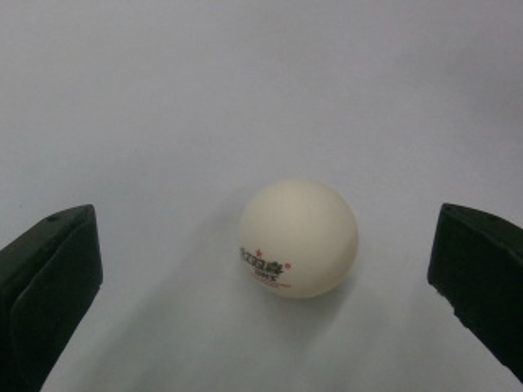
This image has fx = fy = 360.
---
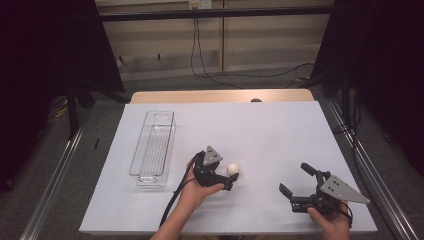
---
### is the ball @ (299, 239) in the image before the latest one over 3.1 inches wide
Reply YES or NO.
NO

